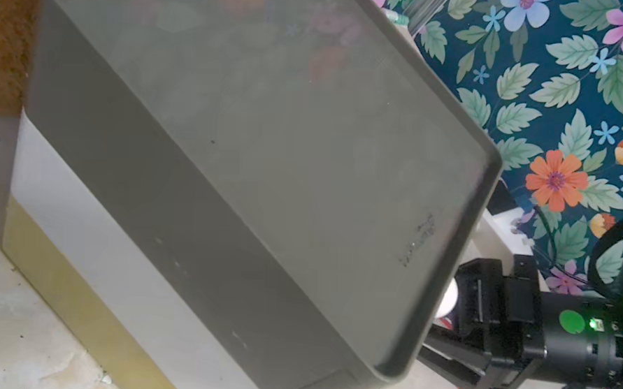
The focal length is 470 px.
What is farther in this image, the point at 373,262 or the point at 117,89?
the point at 373,262

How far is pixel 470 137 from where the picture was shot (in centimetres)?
31.6

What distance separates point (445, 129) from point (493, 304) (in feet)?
0.357

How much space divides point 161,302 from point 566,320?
0.240 metres

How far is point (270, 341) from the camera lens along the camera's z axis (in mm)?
195

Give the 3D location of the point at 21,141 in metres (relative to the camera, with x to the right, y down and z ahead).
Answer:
(-0.145, -0.025, 0.233)

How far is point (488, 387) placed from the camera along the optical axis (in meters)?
0.312

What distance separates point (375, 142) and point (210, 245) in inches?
4.28

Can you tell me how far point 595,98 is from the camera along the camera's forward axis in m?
0.688

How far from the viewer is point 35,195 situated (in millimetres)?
249

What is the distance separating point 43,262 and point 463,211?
253 mm

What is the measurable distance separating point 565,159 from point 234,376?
67.3 centimetres

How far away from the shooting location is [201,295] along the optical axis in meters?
0.207

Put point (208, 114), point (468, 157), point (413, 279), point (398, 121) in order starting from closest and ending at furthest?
point (208, 114)
point (413, 279)
point (398, 121)
point (468, 157)

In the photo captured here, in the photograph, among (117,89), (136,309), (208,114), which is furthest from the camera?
(136,309)

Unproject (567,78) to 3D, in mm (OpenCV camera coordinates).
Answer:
(388, -165, 713)

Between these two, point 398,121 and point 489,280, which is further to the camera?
point 489,280

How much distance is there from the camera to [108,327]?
0.280 meters

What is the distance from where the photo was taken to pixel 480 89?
81.3cm

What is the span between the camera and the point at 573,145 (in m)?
0.714

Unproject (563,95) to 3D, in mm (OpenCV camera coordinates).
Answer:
(386, -142, 718)

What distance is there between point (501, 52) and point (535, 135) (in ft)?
0.473
